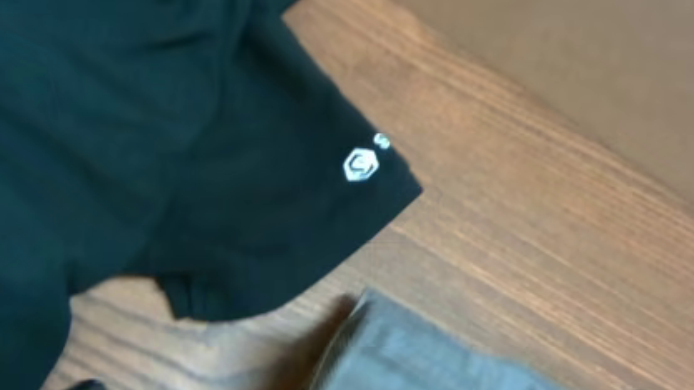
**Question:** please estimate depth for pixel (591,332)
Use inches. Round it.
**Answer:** Pixel (591,332) sits 12 inches from the camera.

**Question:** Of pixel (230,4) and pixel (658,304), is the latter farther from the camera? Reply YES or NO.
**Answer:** YES.

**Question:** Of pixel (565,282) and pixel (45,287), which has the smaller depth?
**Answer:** Measured from the camera, the closer of pixel (565,282) and pixel (45,287) is pixel (45,287).

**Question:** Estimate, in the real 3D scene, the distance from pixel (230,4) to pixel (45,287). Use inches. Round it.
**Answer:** Taking depth into account, pixel (230,4) and pixel (45,287) are 6 inches apart.

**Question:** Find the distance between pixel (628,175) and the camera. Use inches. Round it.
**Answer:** The photo places pixel (628,175) at a depth of 16 inches.

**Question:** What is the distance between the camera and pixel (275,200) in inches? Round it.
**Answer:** Pixel (275,200) sits 11 inches from the camera.

